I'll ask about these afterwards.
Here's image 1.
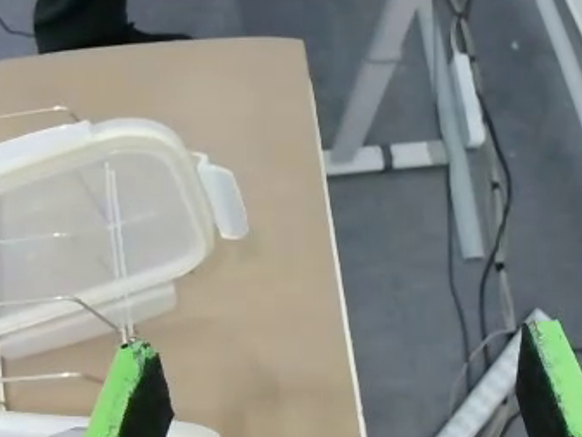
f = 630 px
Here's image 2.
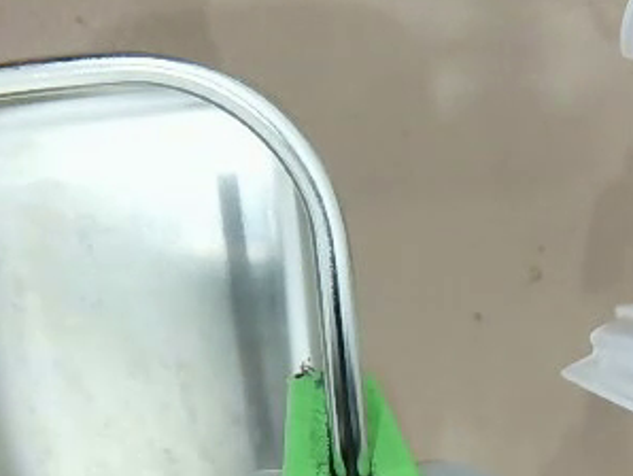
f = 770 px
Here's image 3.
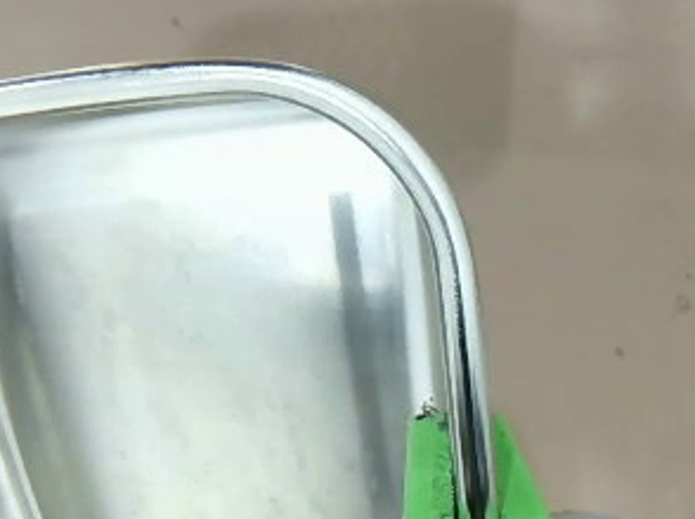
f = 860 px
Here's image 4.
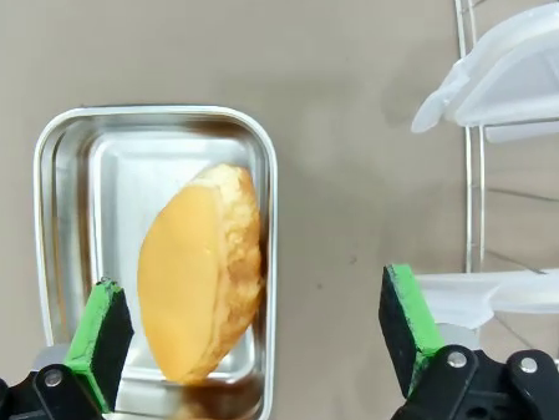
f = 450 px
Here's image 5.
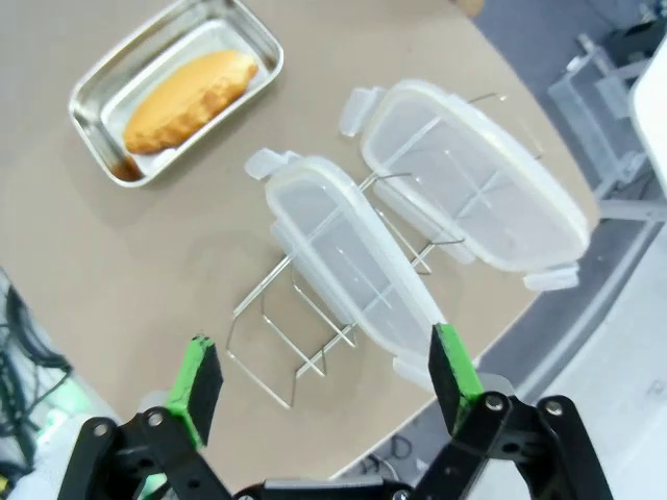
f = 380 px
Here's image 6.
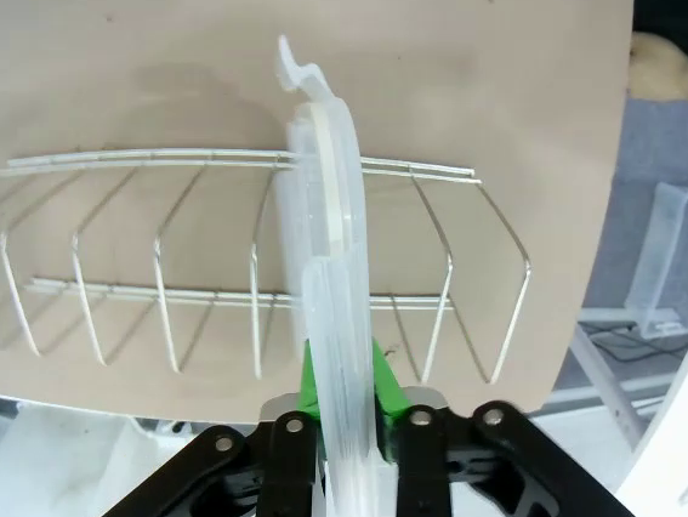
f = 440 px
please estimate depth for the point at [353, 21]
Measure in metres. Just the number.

0.21

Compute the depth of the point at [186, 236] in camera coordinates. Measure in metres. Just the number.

0.25

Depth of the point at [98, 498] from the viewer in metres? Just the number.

1.10

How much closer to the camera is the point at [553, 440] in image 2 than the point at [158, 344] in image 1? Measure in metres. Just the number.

0.12

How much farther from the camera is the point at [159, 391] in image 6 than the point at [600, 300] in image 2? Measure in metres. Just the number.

0.04

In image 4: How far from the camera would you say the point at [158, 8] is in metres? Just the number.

0.26

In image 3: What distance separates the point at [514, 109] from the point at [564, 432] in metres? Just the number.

0.11

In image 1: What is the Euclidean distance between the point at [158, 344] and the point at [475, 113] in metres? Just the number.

1.21

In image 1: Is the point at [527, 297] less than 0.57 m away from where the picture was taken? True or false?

False.

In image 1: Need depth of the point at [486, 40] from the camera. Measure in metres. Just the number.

1.56

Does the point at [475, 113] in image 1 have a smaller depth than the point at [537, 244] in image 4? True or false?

False.

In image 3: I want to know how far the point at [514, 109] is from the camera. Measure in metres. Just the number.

0.26

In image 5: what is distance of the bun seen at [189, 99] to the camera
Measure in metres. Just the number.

0.30

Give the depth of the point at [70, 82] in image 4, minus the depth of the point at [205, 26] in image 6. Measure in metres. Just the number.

0.06

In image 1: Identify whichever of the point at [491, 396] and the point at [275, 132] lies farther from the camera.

point at [491, 396]

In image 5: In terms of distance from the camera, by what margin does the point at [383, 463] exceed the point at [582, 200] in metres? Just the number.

0.81

